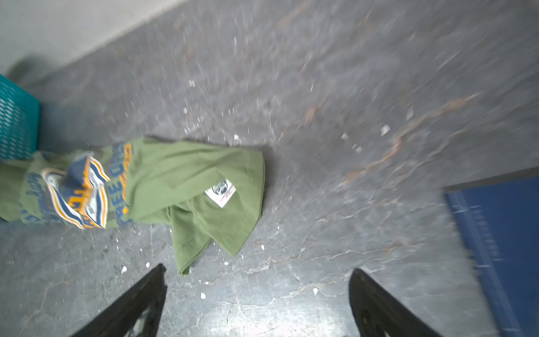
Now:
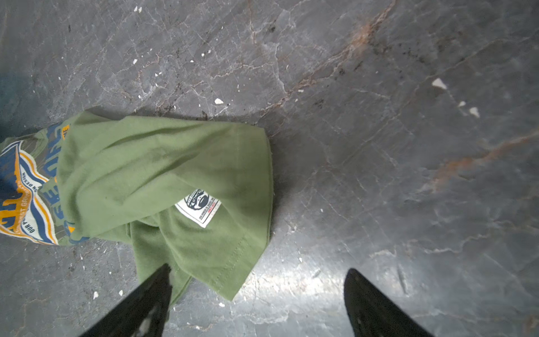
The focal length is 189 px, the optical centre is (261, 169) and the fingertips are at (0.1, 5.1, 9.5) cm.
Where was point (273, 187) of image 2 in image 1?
[264, 185]
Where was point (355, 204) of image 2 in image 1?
[308, 194]
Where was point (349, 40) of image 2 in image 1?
[306, 113]
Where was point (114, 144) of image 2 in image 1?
[169, 156]
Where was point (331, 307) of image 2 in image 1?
[294, 255]
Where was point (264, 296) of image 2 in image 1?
[255, 253]
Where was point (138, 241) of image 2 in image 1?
[175, 217]
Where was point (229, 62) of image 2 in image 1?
[244, 117]
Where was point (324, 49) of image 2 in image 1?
[294, 116]
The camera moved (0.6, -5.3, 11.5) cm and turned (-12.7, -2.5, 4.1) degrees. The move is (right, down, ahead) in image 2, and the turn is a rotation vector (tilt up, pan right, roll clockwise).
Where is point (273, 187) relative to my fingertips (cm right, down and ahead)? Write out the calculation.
Match in image 1: (264, 185)
Lens distortion: small
Without the rotation = (264, 185) rotated by (12.7, 2.5, -4.1) degrees = (272, 142)
Parallax in y = 142 - 187 = -45 px
Pixels from centre = 142 - 169 = -27 px
Depth = (focal length × move down - pixels from centre × move ahead) / parallax = (189 × (-5.3) - (-27) × 11.5) / (-45) = (-1001.7 - (-310.5)) / (-45) = -691.2 / (-45) = 15.4 cm
Right of the camera = (x - centre x) × depth / focal length = (273 - 261) × 15.4 / 189 = 1.0 cm
Down from the camera = (y - centre y) × depth / focal length = (187 - 169) × 15.4 / 189 = 1.5 cm
Offset = (right, down, depth) - fingertips = (1.0, 1.5, 15.4) - (0.1, 5.1, 9.5) = (0.9, -3.6, 5.9) cm
Would closing now pinch that exact spot? no
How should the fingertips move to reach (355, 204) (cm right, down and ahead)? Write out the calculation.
Match in image 1: (308, 194)
Lens distortion: small
Without the rotation = (308, 194) rotated by (12.7, 2.5, -4.1) degrees = (317, 148)
Parallax in y = 148 - 204 = -56 px
Pixels from centre = 148 - 169 = -21 px
Depth = (focal length × move down - pixels from centre × move ahead) / parallax = (189 × (-5.3) - (-21) × 11.5) / (-56) = (-1001.7 - (-241.5)) / (-56) = -760.2 / (-56) = 13.6 cm
Right of the camera = (x - centre x) × depth / focal length = (355 - 261) × 13.6 / 189 = 6.8 cm
Down from the camera = (y - centre y) × depth / focal length = (204 - 169) × 13.6 / 189 = 2.5 cm
Offset = (right, down, depth) - fingertips = (6.8, 2.5, 13.6) - (0.1, 5.1, 9.5) = (6.7, -2.6, 4.1) cm
Would closing now pinch that exact spot? no
